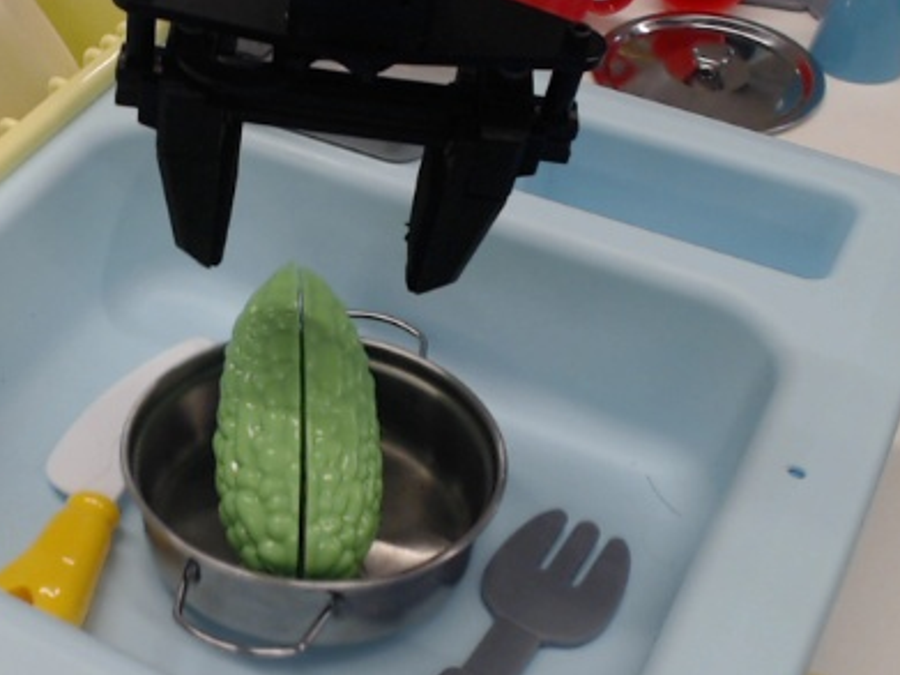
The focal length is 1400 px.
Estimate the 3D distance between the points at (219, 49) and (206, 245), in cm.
4.5
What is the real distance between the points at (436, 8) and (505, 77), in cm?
2.1
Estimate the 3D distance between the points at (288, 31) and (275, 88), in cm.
1.9
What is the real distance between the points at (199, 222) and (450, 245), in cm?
5.8
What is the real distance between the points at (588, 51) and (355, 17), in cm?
5.1
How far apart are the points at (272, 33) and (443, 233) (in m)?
0.063
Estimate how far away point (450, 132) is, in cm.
30.6
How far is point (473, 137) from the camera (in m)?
0.297
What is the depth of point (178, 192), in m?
0.313
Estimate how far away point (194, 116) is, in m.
0.296
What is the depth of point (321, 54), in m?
0.284
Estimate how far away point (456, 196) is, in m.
0.308
